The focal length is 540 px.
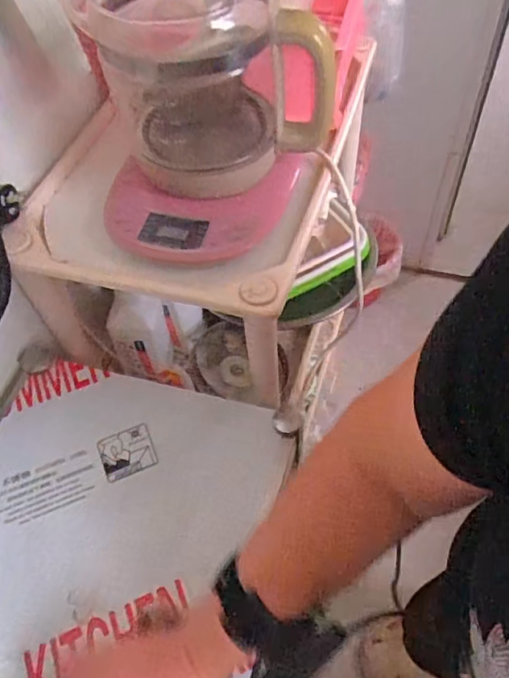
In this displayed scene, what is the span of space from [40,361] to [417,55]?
95.8 cm

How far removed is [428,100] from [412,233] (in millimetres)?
502

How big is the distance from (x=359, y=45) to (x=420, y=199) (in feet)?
3.136

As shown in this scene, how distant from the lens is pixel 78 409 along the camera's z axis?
0.594 metres

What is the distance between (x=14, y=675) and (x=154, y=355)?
387 millimetres

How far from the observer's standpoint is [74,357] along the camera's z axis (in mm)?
693

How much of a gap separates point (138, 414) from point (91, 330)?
15.6 cm

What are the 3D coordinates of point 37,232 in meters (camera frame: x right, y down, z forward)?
(-0.216, -0.106, 0.564)

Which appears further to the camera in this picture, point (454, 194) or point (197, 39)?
point (454, 194)

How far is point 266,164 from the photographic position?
0.535 meters

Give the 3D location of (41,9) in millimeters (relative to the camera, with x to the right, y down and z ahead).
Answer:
(-181, -281, 489)

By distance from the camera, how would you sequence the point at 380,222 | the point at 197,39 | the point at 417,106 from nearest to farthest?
the point at 197,39, the point at 417,106, the point at 380,222

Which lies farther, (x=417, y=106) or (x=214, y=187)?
(x=417, y=106)

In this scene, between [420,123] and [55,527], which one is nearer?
[55,527]

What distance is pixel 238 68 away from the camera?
45.5 centimetres

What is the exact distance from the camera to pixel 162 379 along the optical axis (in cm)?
74.8

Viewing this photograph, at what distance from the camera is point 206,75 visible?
0.443m

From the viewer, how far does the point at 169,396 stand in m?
0.593

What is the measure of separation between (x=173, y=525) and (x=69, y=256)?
0.281m

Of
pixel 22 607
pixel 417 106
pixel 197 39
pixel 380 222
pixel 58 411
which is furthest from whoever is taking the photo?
pixel 380 222

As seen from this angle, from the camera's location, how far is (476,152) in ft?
5.367

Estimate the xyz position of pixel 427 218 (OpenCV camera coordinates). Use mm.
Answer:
(546, -378, 1695)

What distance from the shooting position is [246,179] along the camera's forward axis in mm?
535
